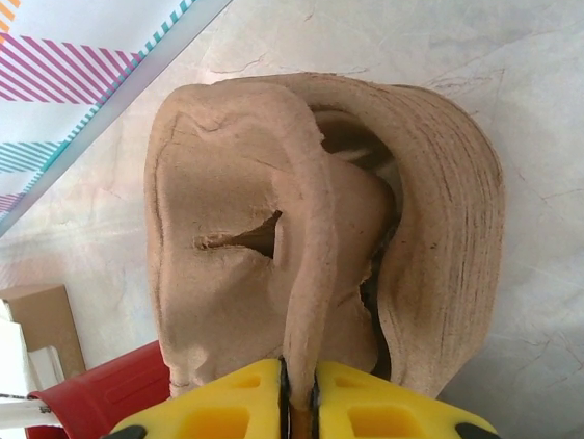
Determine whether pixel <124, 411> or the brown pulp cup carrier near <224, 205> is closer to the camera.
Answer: the brown pulp cup carrier near <224, 205>
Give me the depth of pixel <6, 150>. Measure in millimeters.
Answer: 410 millimeters
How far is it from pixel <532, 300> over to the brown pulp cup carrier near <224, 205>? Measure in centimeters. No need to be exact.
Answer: 13 centimeters
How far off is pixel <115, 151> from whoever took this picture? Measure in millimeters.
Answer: 346 millimeters
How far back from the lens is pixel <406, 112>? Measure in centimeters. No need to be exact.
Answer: 9 centimeters
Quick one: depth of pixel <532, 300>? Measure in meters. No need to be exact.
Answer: 0.16 meters
